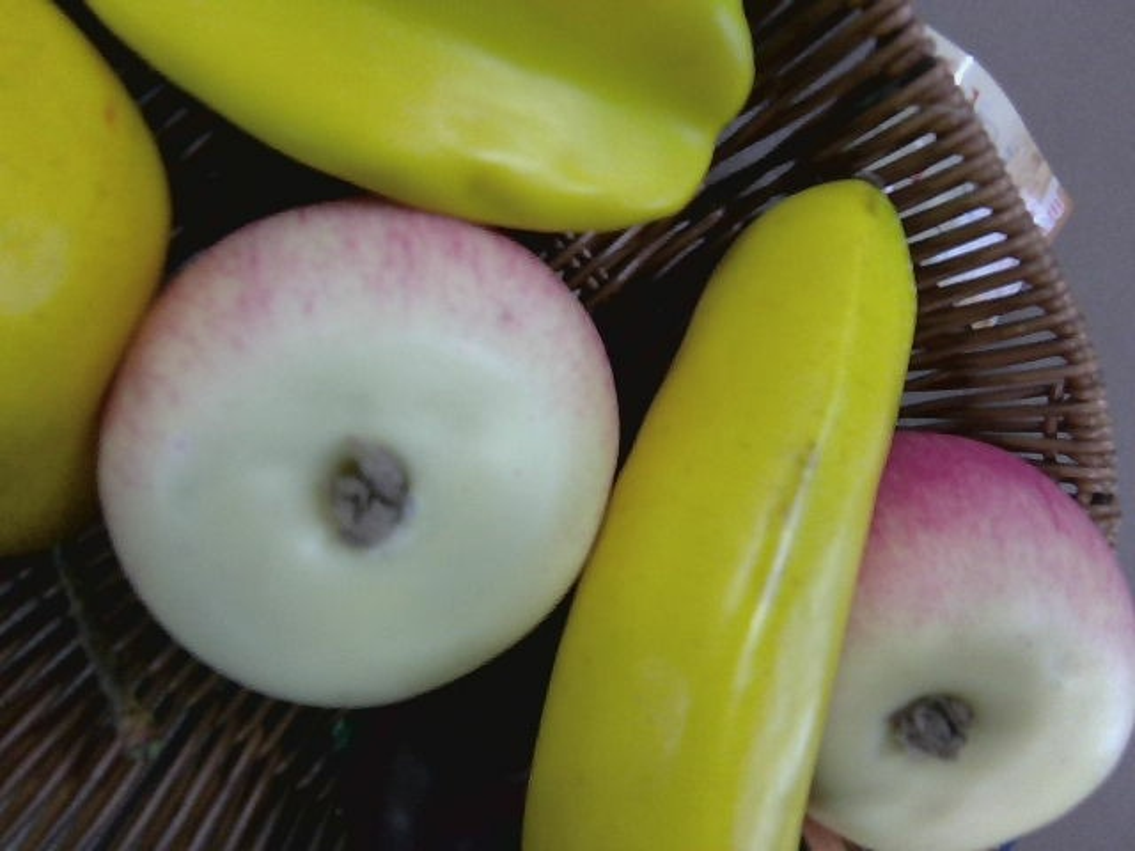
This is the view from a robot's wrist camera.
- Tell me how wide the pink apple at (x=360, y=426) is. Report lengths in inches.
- 2.8 inches.
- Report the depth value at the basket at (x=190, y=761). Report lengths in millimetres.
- 175 millimetres.
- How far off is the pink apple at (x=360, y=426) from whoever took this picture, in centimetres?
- 10.9 centimetres.
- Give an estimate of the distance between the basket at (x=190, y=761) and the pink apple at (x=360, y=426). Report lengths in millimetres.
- 112 millimetres.
